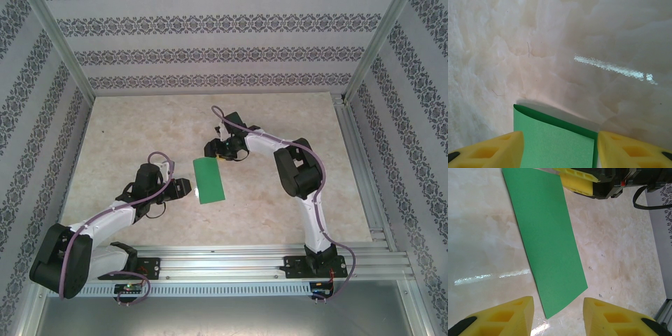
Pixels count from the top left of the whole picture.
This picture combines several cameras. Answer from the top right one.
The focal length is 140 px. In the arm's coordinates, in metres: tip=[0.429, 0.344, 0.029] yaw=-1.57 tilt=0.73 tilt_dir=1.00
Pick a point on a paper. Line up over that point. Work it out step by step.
Paper: pixel (553, 143)
Going straight down, the gripper lands at: (572, 130)
Gap right in the image ≈ -0.020 m
Gap up in the image ≈ -0.017 m
Image right, in the arm's axes = (cos(yaw), sin(yaw)) = (cos(-1.57), sin(-1.57)) = (0.001, -1.000)
Image up, in the arm's axes = (-sin(yaw), cos(yaw)) = (1.000, 0.001)
Move = gap right × image right + gap up × image up = -0.020 × (0.001, -1.000) + (-0.017) × (1.000, 0.001) = (-0.017, 0.020) m
New position = tip + move = (0.429, 0.344) + (-0.017, 0.020) = (0.412, 0.364) m
Distance to move = √((-0.017)² + 0.020²) = 0.026 m
Lined up to begin with (within 0.02 m)? 0.026 ≥ 0.02, so no
